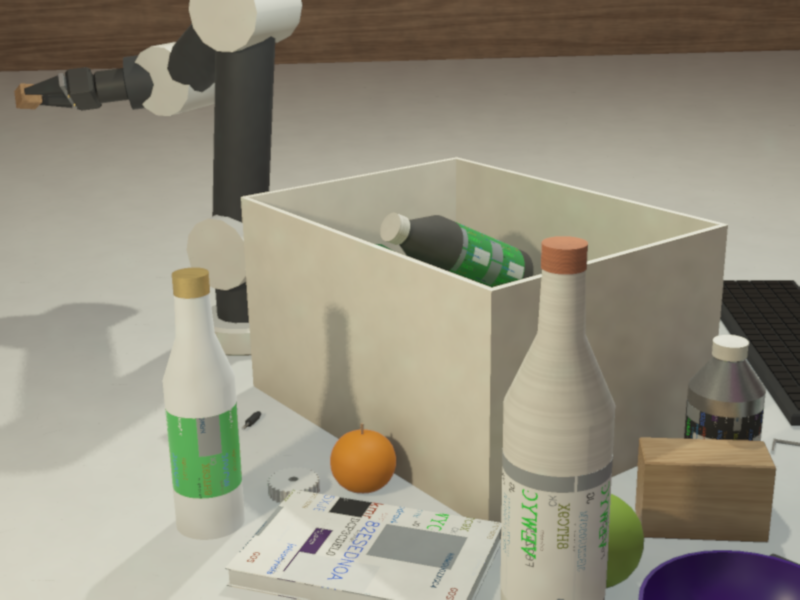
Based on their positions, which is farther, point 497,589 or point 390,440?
point 390,440

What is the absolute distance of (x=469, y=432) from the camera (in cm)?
94.8

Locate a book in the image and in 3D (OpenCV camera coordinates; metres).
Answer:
(364, 552), at (-0.029, 0.205, 0.900)

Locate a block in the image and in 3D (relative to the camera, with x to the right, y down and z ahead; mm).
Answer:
(26,99), at (-474, -254, 1409)

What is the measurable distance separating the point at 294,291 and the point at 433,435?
9.38 inches

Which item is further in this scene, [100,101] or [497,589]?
[100,101]

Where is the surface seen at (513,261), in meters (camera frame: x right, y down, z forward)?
(0.121, -0.041, 1.189)

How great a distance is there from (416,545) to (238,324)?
51.5cm

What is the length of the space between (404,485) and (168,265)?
779 mm

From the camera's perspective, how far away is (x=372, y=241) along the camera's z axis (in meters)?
1.303

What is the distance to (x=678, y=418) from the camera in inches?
42.76

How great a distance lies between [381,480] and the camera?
1.004 m

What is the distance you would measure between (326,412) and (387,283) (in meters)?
0.201

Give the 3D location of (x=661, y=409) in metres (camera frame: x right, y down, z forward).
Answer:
(0.251, 0.105, 1.065)

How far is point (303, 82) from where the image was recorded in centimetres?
345.1

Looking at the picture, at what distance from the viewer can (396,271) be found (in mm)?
983

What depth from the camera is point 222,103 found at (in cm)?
126.0

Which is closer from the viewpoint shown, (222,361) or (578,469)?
(578,469)

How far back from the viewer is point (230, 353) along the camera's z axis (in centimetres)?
133.9
